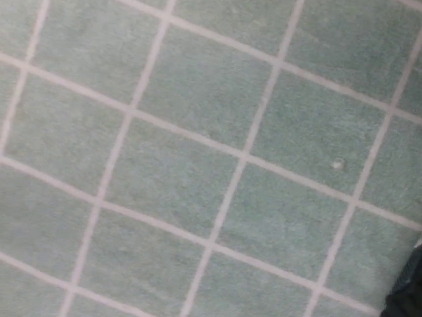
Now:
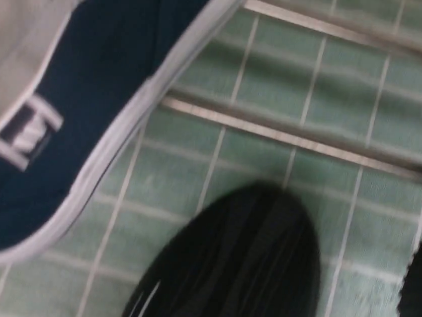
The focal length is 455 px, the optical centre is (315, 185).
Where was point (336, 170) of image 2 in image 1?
out of view
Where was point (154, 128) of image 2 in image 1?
out of view
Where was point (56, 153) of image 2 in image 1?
out of view
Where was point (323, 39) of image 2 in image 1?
out of view
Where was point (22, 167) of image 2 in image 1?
out of view
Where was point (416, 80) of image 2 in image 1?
out of view
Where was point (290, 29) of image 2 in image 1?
out of view
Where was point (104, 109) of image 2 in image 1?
out of view
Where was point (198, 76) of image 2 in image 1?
out of view
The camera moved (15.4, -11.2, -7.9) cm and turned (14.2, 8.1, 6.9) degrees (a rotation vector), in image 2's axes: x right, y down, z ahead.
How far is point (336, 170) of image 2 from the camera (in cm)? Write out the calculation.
In image 1: out of view, so can't triangulate
Depth ≈ 30.9 cm
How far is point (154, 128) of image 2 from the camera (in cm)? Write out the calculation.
In image 1: out of view, so can't triangulate
Depth ≈ 30.6 cm
